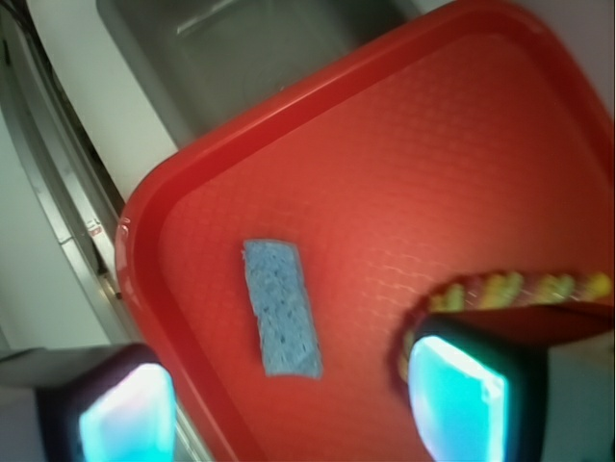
further back: the surface at 290,323 or the surface at 569,43	the surface at 569,43
further back: the surface at 424,132 or the surface at 284,370	the surface at 424,132
estimated 3D distance, the surface at 367,391 to the surface at 569,43	0.240m
the surface at 116,149 ↔ the surface at 284,370 distance	0.153m
the surface at 167,261 distance from lens	0.173m
dist the surface at 424,132 to the surface at 290,323	0.129m
camera depth of the surface at 367,391	0.166m
lens-to-surface at 116,149 distance	0.179m
